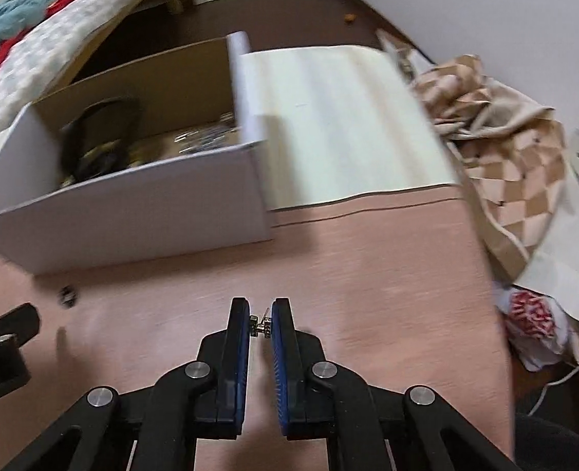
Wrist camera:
- Depth reading at the surface at (444, 291) in millimeters? A rough figure will do. Reply in plain English.
- Looks like 154 millimetres.
- camera to the surface at (313, 227) distance pls
[millimeters] A rough figure will do. Reply in plain English.
- 180 millimetres from the camera.
- Can you tell me which is farther away, the surface at (223, 451) or the surface at (464, 279)? Reply in plain English.
- The surface at (464, 279) is more distant.
- Let me know the depth of the surface at (114, 426). [millimeters] A rough figure will do. Reply in plain English.
- Depth: 52 millimetres.
